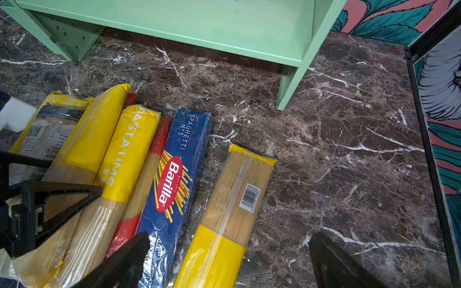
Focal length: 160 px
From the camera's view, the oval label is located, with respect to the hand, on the left.
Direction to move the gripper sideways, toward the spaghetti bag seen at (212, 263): left.
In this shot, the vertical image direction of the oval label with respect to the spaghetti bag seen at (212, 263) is up.
